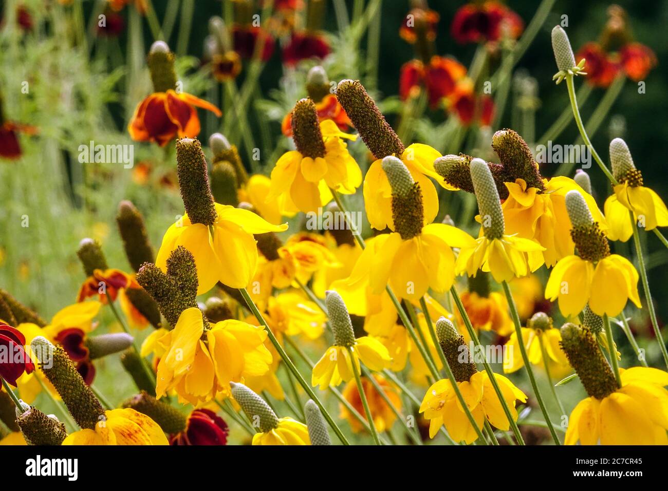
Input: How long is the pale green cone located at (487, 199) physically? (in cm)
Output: About 2.3 cm.
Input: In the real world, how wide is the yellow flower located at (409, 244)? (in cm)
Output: About 3.9 cm.
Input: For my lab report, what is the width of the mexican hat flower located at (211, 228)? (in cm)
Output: About 3.9 cm.
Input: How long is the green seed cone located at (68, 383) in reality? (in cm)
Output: About 3.0 cm.
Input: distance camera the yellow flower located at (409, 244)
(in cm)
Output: About 34.8 cm.
